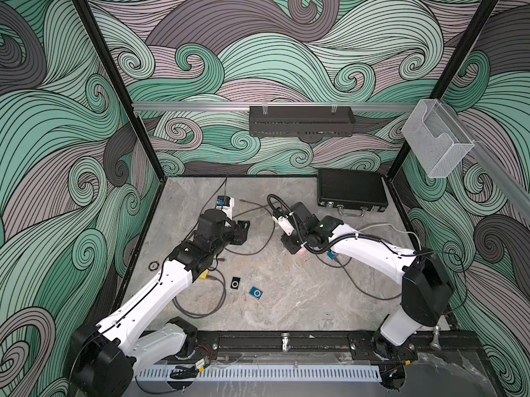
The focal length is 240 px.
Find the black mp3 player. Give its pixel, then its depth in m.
(236, 281), 0.877 m
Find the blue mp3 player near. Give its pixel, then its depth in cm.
(257, 293), 84.9 cm
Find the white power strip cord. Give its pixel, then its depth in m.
(403, 232), 1.026 m
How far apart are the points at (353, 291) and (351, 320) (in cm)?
10.0
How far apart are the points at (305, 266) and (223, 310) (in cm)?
33.7
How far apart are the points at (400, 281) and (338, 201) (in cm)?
60.9
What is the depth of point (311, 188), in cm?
119.4
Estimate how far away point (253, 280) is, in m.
0.891
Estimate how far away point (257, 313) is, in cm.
81.9
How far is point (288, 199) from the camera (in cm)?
113.7
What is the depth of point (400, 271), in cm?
46.1
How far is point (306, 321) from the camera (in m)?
0.804
